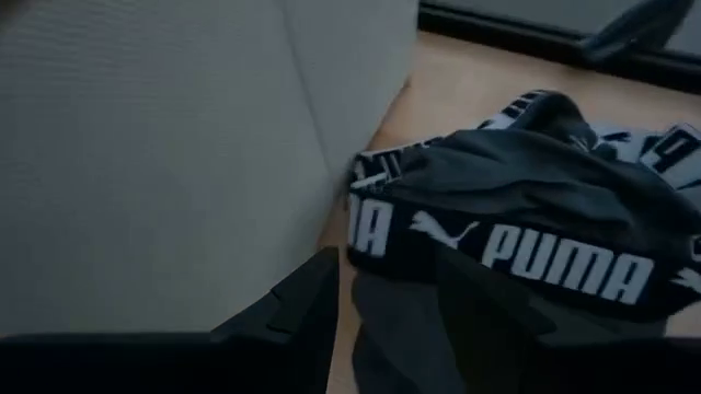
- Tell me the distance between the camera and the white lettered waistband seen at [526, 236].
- 0.170 m
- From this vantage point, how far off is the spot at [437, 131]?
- 0.290 m
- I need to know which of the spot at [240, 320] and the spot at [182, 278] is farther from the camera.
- the spot at [182, 278]
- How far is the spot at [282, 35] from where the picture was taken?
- 0.137 m
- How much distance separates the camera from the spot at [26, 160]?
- 0.070 m
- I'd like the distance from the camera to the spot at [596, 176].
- 0.223 m
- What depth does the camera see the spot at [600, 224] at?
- 0.206 m
